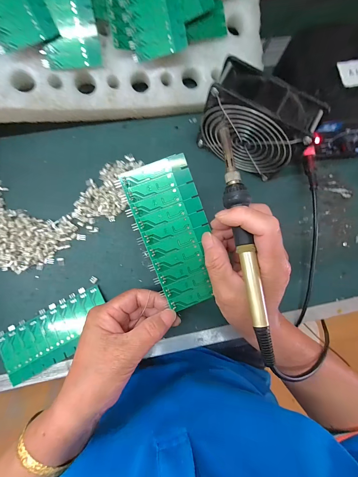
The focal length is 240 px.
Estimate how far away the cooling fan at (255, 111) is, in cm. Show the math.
Edges: (210, 87), (312, 141)
Actual size ≈ 14.2 cm
Size in pixels = √((312 - 210)² + (141 - 87)²) = 115 px
Depth = focal length · actual size / size in pixels = 240 · 14.2 / 115 = 29.6 cm
